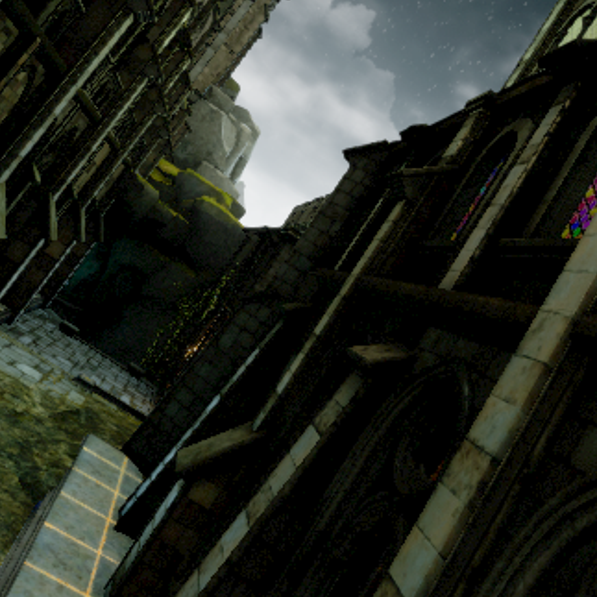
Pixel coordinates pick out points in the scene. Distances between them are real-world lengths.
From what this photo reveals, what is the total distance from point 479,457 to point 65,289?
3808cm

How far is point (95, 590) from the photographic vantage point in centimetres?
882

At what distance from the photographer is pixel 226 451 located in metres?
8.42

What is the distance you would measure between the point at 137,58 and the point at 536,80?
53.5 feet

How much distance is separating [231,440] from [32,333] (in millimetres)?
21105

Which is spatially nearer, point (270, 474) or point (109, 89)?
point (270, 474)

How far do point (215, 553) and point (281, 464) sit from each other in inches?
41.0

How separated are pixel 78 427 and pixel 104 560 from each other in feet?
16.4

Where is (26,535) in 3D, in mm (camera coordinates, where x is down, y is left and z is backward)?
(3340, 3923, -9393)

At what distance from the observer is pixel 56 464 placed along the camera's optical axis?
11769 millimetres

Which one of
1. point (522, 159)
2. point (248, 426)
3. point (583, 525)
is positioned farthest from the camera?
point (248, 426)

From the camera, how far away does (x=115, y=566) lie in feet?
31.7

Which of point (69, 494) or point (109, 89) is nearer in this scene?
point (69, 494)

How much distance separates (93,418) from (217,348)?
153 inches

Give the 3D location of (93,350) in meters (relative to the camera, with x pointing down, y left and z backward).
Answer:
(2.34, 10.19, -30.78)

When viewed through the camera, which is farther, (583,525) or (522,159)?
(522,159)

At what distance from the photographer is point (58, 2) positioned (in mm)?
11801

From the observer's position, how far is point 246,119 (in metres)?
55.9

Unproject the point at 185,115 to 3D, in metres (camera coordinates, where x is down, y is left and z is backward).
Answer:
(-12.18, 7.39, -37.96)

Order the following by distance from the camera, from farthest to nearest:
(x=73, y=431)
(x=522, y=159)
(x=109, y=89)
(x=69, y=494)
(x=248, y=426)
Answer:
(x=109, y=89) > (x=73, y=431) > (x=69, y=494) > (x=248, y=426) > (x=522, y=159)

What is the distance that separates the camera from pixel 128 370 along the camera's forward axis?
30885 millimetres

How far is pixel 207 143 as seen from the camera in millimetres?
45998

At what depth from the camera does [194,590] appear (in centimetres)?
617
